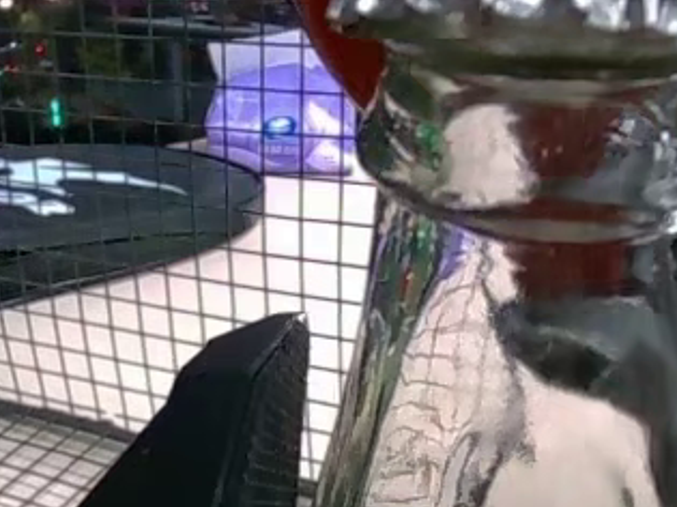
[INFO] depth to the point at (16, 417): 33.9 centimetres
[INFO] depth to the point at (626, 102): 6.7 centimetres
[INFO] depth to the point at (349, 501): 8.2 centimetres
